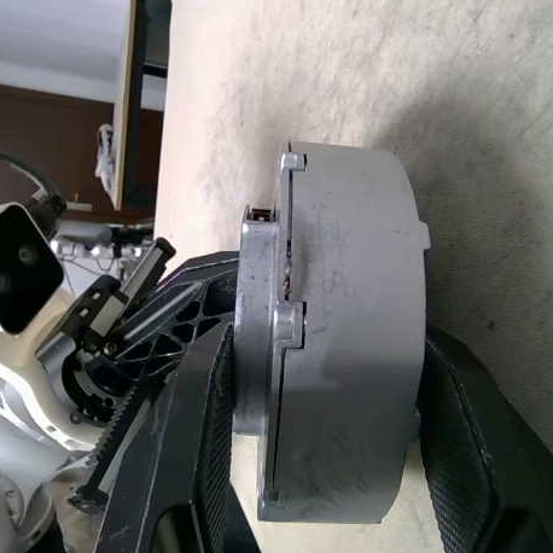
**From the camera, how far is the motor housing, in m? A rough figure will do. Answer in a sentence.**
In camera coordinates, the motor housing has a depth of 0.08 metres.

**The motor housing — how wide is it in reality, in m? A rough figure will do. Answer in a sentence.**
The true width of the motor housing is 0.03 metres.

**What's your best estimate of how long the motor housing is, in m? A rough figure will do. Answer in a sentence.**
Measured along its longest side, the motor housing is about 0.07 metres.

